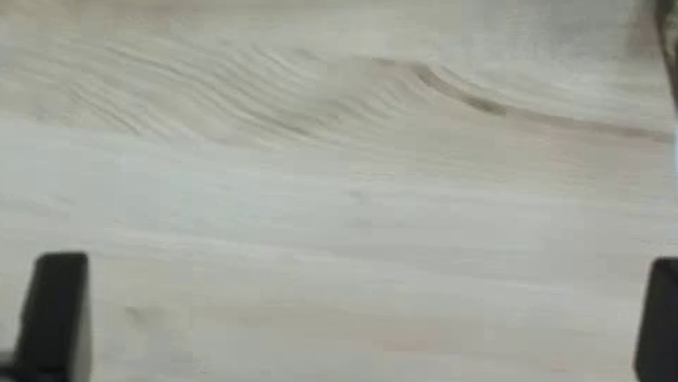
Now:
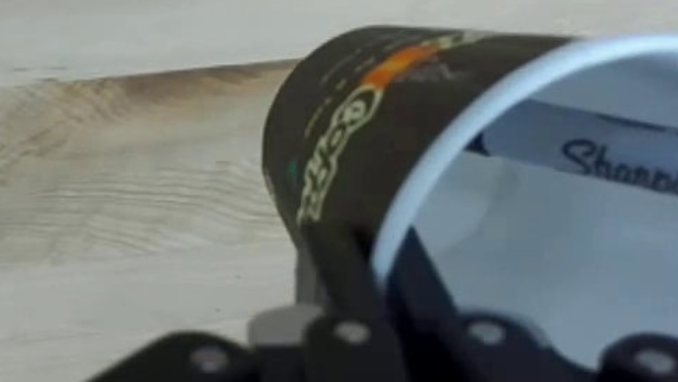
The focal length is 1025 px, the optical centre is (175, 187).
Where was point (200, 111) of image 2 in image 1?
out of view
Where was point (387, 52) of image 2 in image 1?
moved
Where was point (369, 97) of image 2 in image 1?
moved
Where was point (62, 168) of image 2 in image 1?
[58, 11]
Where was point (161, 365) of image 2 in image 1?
on the gripper
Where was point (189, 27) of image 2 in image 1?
out of view
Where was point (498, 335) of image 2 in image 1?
on the gripper
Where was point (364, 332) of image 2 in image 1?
on the gripper
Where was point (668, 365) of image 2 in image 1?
on the gripper
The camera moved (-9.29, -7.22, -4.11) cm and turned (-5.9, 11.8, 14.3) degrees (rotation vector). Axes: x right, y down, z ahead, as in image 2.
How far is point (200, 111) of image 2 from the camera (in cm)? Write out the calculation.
In image 1: out of view, so can't triangulate
Depth ≈ 38.3 cm
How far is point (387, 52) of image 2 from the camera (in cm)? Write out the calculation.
In image 1: it moved, so can't triangulate
Depth ≈ 20.2 cm
